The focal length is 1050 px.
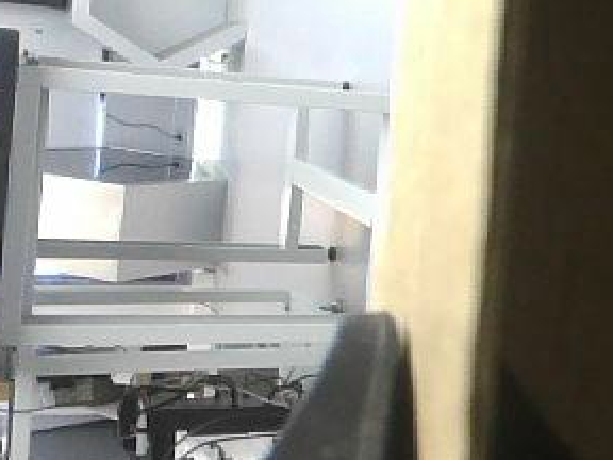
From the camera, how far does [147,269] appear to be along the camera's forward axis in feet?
10.938

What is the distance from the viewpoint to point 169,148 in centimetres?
382.4

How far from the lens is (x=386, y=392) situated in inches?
3.90

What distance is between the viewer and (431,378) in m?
0.101
